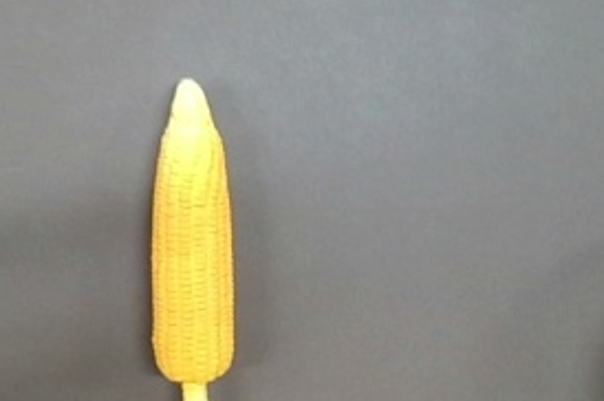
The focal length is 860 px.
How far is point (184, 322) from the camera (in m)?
0.51
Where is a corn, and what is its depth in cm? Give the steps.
Position in the image: (195, 285)
Edge pixels: (153, 253), (232, 253)
Span in the image = 232 − 153 = 79 px
Physical span ≈ 4.7 cm
Depth = focal length × physical span / span in the image = 860 × 4.7 / 79 = 51.2 cm
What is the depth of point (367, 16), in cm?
52.0
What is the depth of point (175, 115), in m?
0.50
